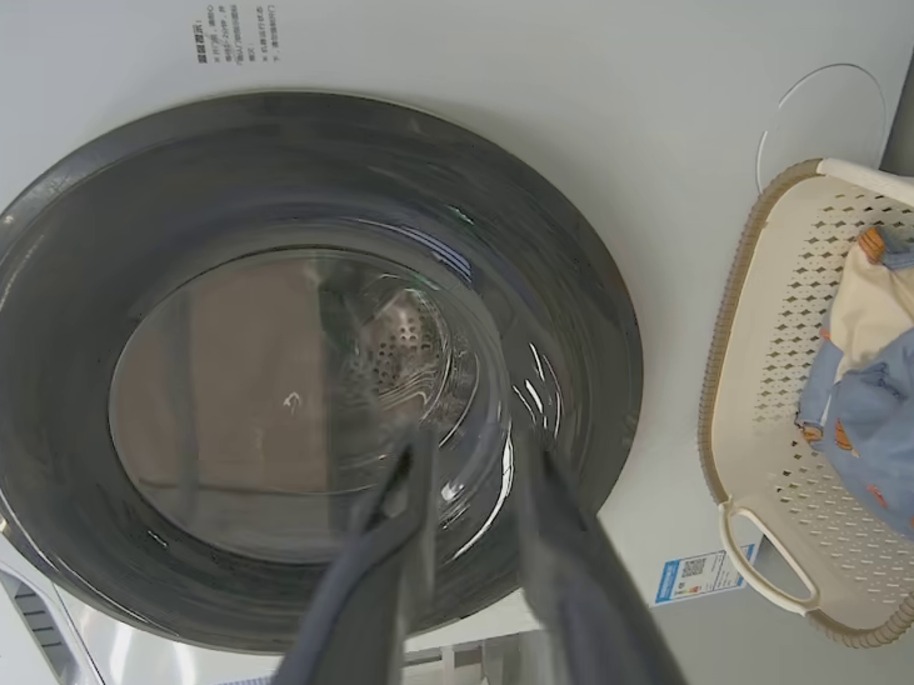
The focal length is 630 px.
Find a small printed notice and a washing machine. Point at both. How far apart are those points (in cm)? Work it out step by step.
Small printed notice: at (234, 30), depth ≈ 33.9 cm
Washing machine: at (155, 230), depth ≈ 35.3 cm
Difference across the image ≈ 11.7 cm
Depth difference = 35.3 − 33.9 = 1.4 cm
Straight-line distance = √(difference across the image² + depth difference²) = √(11.7² + 1.4²) = 11.8 cm
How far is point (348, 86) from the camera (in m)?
0.363
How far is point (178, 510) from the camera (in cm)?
48.9
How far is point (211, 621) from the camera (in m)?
0.502
